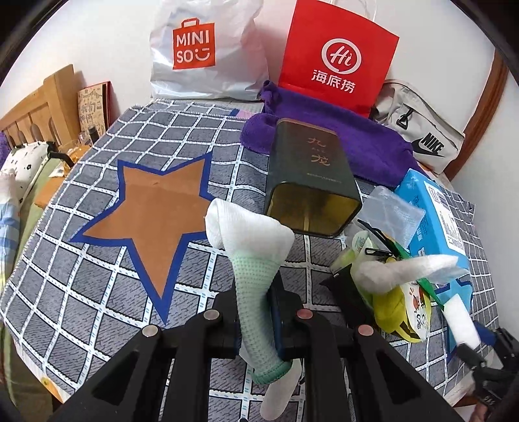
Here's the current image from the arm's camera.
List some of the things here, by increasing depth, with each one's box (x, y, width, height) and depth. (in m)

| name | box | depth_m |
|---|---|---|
| black metal tin | [264, 118, 98, 120] | 0.147 |
| clear plastic bag | [345, 186, 80, 63] | 0.217 |
| purple towel | [240, 81, 183, 107] | 0.330 |

